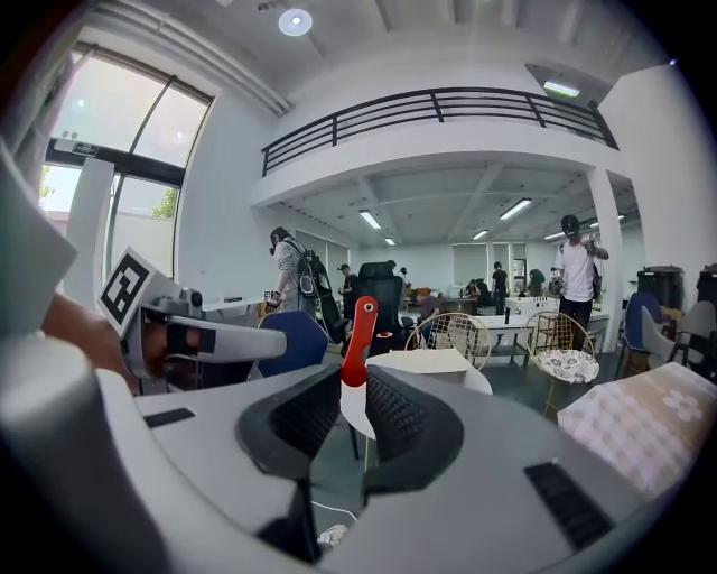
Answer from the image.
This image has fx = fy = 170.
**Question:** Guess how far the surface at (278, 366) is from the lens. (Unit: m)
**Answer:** 0.859 m.

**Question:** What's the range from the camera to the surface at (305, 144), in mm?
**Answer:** It's about 2327 mm away.

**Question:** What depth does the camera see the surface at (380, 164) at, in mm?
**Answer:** The surface at (380, 164) sits about 1764 mm away.

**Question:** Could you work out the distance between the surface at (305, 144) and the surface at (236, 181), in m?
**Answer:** 1.320 m

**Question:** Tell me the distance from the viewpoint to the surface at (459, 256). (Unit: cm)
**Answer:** 521.7 cm or so.

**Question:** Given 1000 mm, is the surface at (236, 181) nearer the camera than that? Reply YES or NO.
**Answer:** NO

